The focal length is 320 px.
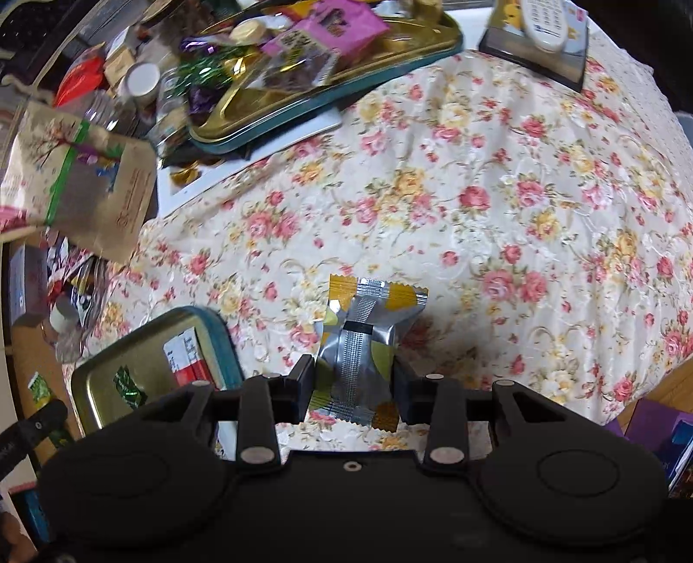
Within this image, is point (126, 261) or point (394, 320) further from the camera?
point (126, 261)

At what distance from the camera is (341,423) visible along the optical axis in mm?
260

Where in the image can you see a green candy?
[128,385]

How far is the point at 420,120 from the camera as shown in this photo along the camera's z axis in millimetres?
259

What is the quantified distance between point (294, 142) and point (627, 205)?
0.327m

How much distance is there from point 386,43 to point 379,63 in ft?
0.150

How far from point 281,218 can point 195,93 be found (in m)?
0.159

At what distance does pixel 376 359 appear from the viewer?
0.132 meters

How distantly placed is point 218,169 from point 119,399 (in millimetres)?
316

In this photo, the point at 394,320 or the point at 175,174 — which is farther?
the point at 175,174

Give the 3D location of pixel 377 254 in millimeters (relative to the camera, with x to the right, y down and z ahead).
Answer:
(19, -25, 269)

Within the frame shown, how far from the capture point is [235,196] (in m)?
0.297

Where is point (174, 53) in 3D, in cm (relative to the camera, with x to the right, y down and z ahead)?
(-25.5, -32.7, 31.5)

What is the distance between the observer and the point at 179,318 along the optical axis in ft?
0.988

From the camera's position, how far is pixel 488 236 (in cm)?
24.8

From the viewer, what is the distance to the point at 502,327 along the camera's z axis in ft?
0.784

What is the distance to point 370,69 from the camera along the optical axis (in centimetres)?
24.8

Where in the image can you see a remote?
(545, 21)

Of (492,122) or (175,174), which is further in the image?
(175,174)

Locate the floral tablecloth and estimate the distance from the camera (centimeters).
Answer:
(497, 216), 24.7 centimeters
